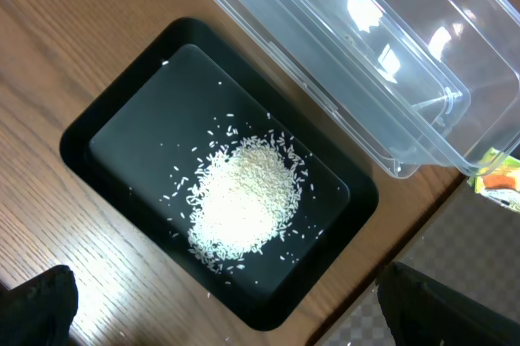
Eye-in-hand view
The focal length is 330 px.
[request] Along the gripper's axis, how far is the snack wrapper ahead of the jaws?
[reply] The snack wrapper is 24 centimetres ahead.
[request] How far forward until the jaws are level with the black tray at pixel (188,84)?
[reply] I'd say 28 centimetres.
[request] To get my fingers lined up with the snack wrapper, which way and how far do I move sideways?
[reply] Roughly 32 centimetres right for the snack wrapper.
[request] I need to line up with the black tray. How far sideways?
[reply] 4 centimetres left.
